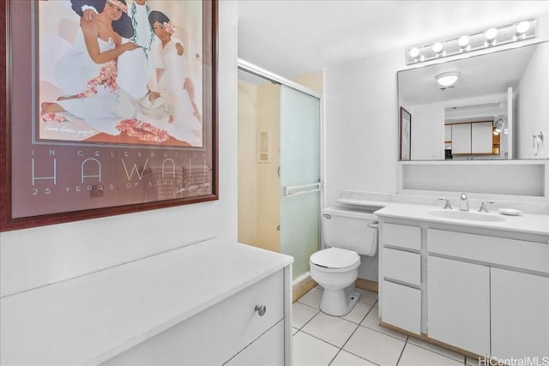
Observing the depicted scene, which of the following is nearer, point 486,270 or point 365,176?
point 486,270

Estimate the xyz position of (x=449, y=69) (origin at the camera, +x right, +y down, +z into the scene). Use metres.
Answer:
(1.46, -0.95, 2.26)

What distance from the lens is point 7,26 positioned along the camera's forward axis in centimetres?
71

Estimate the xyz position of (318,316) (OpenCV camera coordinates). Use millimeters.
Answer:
(363, 1100, 2234)

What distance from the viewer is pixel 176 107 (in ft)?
3.66

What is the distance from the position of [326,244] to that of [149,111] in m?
2.10

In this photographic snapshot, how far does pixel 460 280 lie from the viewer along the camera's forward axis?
67.1 inches

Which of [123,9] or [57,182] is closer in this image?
[57,182]

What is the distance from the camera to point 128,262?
0.99 meters

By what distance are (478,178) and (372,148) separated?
877 mm

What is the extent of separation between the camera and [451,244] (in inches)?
68.2

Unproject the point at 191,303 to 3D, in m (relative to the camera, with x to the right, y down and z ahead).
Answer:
(-0.22, 0.32, 0.72)

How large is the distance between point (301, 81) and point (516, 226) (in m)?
2.33

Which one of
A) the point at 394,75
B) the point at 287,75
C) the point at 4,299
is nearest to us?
the point at 4,299

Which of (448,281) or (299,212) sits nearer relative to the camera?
(448,281)

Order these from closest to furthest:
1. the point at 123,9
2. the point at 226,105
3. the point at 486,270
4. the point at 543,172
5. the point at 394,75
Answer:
1. the point at 123,9
2. the point at 226,105
3. the point at 486,270
4. the point at 543,172
5. the point at 394,75

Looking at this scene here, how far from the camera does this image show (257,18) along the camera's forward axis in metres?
1.89

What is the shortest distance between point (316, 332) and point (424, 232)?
106 cm

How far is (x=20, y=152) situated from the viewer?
74 cm

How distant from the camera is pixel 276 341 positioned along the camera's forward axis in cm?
101

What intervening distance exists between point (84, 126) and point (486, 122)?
8.54 ft

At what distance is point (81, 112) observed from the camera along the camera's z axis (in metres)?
0.85

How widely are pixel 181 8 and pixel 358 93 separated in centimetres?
200
